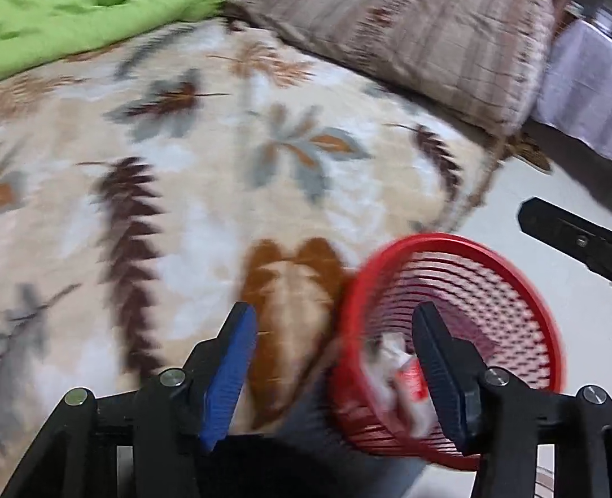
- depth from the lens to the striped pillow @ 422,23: 454 millimeters.
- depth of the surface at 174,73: 411 millimeters.
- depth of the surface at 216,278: 240 millimeters.
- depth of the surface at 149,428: 62 millimeters.
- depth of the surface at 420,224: 348 millimeters.
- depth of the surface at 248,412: 214 millimeters.
